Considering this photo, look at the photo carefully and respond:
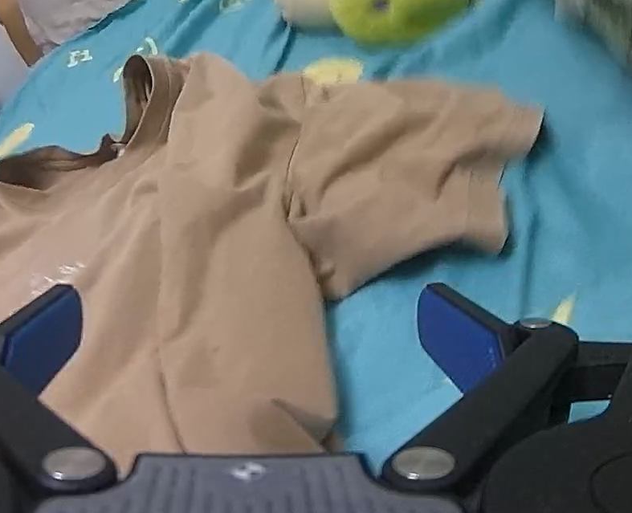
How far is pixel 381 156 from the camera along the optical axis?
0.34m

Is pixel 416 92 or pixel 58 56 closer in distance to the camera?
pixel 416 92

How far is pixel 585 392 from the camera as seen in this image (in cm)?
9.2

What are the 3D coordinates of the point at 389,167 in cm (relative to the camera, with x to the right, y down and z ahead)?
(4.2, -5.0, 33.4)

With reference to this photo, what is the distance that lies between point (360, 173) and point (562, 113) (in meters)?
0.14

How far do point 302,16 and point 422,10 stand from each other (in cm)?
13.0

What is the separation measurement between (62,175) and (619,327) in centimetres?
47.1

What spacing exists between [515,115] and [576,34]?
109mm

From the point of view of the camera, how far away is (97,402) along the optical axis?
283 millimetres

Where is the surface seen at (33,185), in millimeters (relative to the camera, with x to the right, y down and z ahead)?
(-261, -60, 507)

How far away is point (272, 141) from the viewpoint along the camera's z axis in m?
0.38

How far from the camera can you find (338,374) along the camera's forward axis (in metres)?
0.26

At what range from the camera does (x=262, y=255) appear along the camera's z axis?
30.7 centimetres

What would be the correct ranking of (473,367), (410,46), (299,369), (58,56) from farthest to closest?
1. (58,56)
2. (410,46)
3. (299,369)
4. (473,367)

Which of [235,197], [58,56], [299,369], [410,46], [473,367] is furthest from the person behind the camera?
[58,56]

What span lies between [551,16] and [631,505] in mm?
440

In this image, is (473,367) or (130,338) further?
(130,338)

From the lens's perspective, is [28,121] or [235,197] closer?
[235,197]

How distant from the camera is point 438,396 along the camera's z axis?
23.2 cm

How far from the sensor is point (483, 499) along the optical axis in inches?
2.24

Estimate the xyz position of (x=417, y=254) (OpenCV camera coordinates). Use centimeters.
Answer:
(5.0, 0.0, 29.3)

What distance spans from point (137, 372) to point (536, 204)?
0.729 ft

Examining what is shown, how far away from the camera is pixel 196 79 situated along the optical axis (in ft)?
1.46
